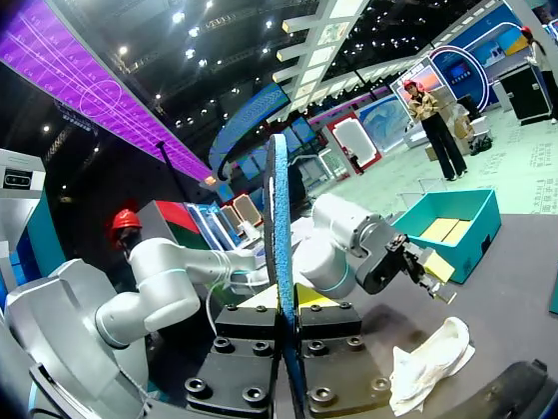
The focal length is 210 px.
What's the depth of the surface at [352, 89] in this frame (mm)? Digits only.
8001
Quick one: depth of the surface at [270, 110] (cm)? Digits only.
751.4
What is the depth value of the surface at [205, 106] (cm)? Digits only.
709.0
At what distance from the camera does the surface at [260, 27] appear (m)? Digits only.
4.694
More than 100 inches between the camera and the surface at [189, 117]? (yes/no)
yes
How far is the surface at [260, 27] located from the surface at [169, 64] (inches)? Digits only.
116.3
